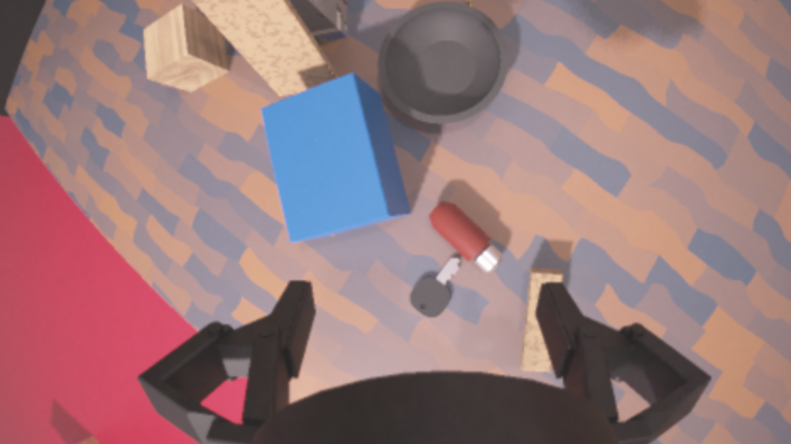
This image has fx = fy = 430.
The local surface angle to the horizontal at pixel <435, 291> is 1 deg.
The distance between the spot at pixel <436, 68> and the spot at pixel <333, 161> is 10 centimetres.
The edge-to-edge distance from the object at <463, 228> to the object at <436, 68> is 5 centimetres.
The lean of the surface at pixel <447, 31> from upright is 55 deg.
